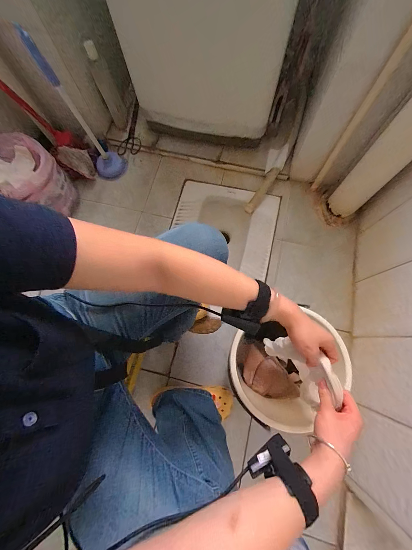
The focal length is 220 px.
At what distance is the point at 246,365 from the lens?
68.8 centimetres

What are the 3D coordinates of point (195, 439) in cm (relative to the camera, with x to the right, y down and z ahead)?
(-2.5, 38.1, 50.8)

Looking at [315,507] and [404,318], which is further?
[404,318]

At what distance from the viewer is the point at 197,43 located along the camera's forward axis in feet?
2.80

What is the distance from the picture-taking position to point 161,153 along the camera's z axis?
101.0 cm

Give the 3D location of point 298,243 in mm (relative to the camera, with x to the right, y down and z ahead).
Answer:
(374, -126, 888)

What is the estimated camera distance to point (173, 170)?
103.4 cm

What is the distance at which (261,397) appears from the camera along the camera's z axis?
68.0cm

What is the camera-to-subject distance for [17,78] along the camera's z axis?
30.60 inches

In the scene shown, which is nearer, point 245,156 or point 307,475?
point 307,475

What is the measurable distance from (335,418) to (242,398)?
26.0 centimetres

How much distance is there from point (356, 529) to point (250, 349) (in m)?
0.57

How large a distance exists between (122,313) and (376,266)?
0.80m

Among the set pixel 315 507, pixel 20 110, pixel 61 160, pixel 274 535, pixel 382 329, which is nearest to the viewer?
pixel 274 535

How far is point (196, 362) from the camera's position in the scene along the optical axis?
0.77m

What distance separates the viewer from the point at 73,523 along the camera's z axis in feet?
1.03

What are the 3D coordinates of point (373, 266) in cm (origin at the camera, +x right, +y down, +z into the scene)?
(56.8, -2.9, 74.2)

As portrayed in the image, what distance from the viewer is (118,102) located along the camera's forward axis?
1.00 m

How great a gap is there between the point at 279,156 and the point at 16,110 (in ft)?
3.39

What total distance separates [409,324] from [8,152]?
4.486 feet

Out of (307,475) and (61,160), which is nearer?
(307,475)

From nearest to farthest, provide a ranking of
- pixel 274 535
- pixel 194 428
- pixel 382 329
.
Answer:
pixel 274 535 < pixel 194 428 < pixel 382 329

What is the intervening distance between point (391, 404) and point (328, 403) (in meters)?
0.34
